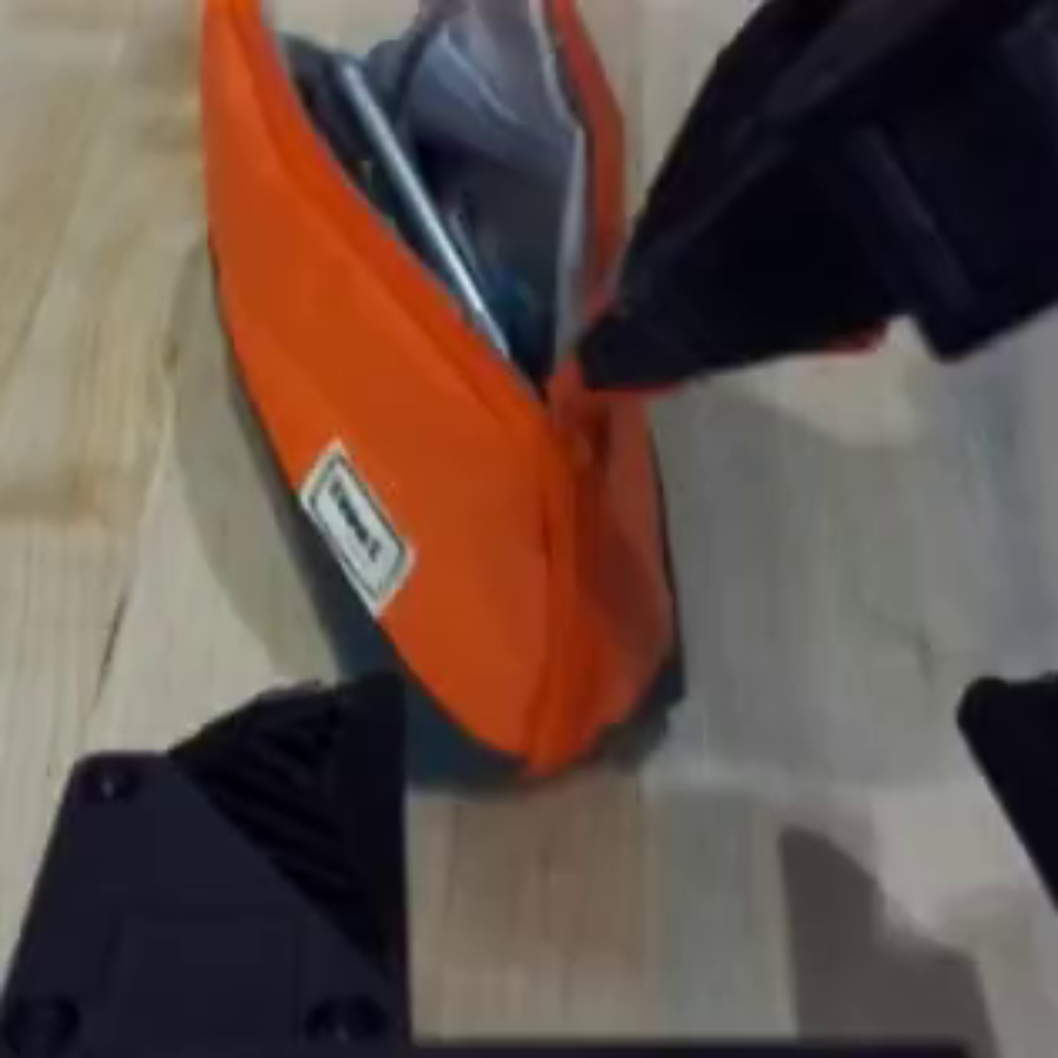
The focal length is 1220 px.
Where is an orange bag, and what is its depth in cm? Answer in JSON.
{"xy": [477, 487], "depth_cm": 24.2}
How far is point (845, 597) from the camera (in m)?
0.33
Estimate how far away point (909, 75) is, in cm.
12.6
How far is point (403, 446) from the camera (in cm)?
25.6
